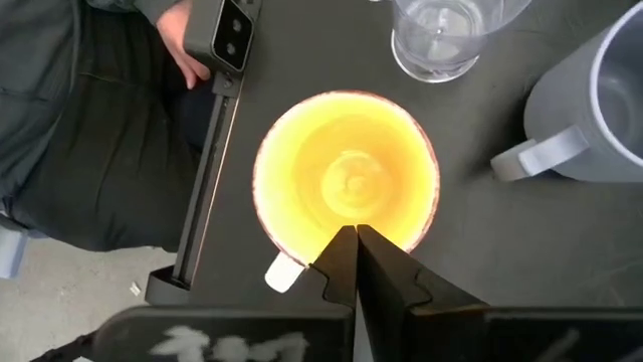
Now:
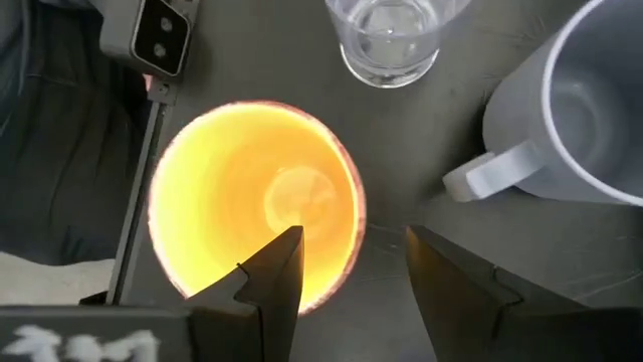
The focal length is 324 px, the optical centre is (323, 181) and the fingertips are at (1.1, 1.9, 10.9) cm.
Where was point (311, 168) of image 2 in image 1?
[371, 151]
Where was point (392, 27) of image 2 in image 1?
[441, 28]
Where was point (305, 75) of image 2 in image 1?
[357, 70]
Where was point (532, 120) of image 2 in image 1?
[580, 108]
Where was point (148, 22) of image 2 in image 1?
[223, 24]
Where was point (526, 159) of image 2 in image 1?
[572, 142]
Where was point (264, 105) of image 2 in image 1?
[356, 94]
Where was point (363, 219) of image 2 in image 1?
[436, 198]
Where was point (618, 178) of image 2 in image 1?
out of view
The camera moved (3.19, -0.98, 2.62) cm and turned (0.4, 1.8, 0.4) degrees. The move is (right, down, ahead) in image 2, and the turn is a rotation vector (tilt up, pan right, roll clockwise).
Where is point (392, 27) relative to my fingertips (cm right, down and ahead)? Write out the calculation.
Match in image 1: (441, 28)
Lens distortion: small
With the camera's turn undone = (441, 28) rotated by (-0.4, -1.8, -0.4) degrees = (428, 32)
Disparity in x = 428 - 392 = 36 px
Pixels from centre = 428 - 323 = 105 px
Depth = (focal length × move right - pixels from centre × move ahead) / disparity = (324 × 3.19 - 105 × 2.62) / 36 = (1033.56 - 275.1) / 36 = 758.46 / 36 = 21.1 cm
Right of the camera = (x - centre x) × depth / focal length = (392 - 323) × 21.1 / 324 = 4.5 cm
Down from the camera = (y - centre y) × depth / focal length = (27 - 181) × 21.1 / 324 = -10.0 cm
From the fingertips = (right, down, depth) - fingertips = (4.5, -10.0, 21.1) - (1.1, 1.9, 10.9) = (3.4, -11.9, 10.2) cm
Between the fingers? no
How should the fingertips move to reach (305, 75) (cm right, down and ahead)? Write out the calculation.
Match in image 1: (357, 70)
Lens distortion: small
With the camera's turn undone = (357, 70) rotated by (-0.4, -1.8, -0.4) degrees = (346, 73)
Disparity in x = 346 - 305 = 41 px
Pixels from centre = 346 - 323 = 23 px
Depth = (focal length × move right - pixels from centre × move ahead) / disparity = (324 × 3.19 - 23 × 2.62) / 41 = (1033.56 - 60.26) / 41 = 973.3 / 41 = 23.7 cm
Right of the camera = (x - centre x) × depth / focal length = (305 - 323) × 23.7 / 324 = -1.3 cm
Down from the camera = (y - centre y) × depth / focal length = (75 - 181) × 23.7 / 324 = -7.8 cm
From the fingertips = (right, down, depth) - fingertips = (-1.3, -7.8, 23.7) - (1.1, 1.9, 10.9) = (-2.4, -9.7, 12.8) cm
Between the fingers? no
